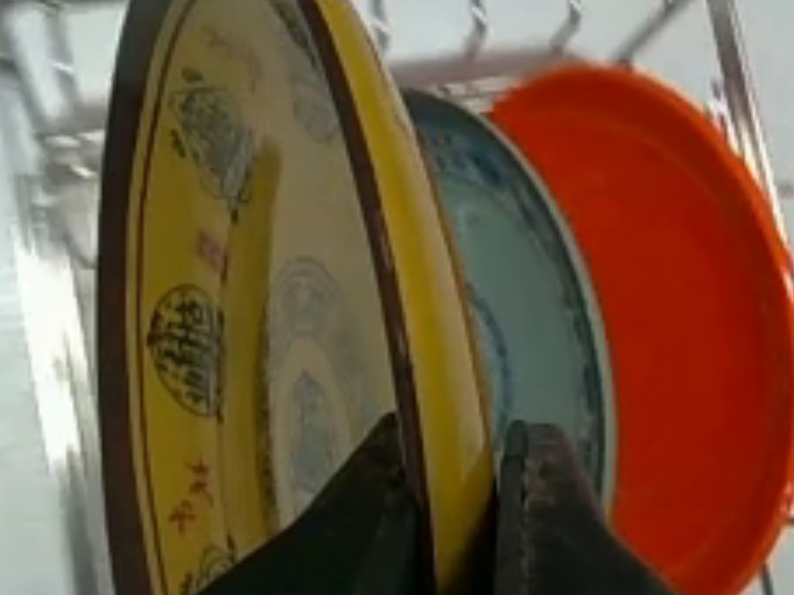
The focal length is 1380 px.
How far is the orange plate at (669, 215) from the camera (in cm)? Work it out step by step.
Physical size ≈ 12.8 cm
Opposite edges: (604, 68), (754, 571)
Size in pixels = sqrt((754 - 604)^2 + (571 - 68)^2) = 525 px
Depth = focal length * physical size / size in pixels = 1380 * 12.8 / 525 = 33.6 cm
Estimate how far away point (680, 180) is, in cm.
33.4
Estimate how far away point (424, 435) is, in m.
0.12
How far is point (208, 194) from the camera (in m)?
0.22
